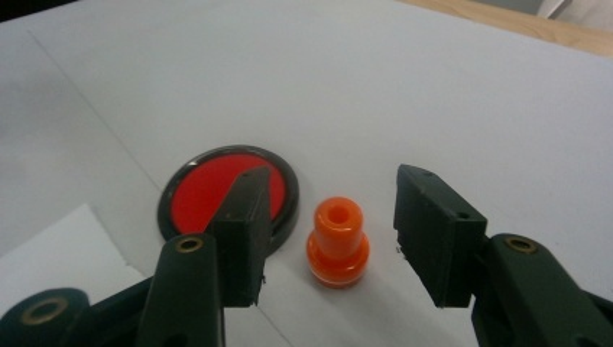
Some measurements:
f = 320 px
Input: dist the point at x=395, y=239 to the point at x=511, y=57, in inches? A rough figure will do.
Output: 8 inches
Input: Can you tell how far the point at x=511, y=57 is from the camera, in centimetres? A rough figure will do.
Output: 24 centimetres
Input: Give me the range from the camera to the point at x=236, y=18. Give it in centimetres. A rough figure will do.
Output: 32 centimetres
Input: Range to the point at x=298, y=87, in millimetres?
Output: 233 millimetres
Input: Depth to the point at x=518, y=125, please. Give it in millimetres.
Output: 190 millimetres
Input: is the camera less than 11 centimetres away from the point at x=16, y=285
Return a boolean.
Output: False
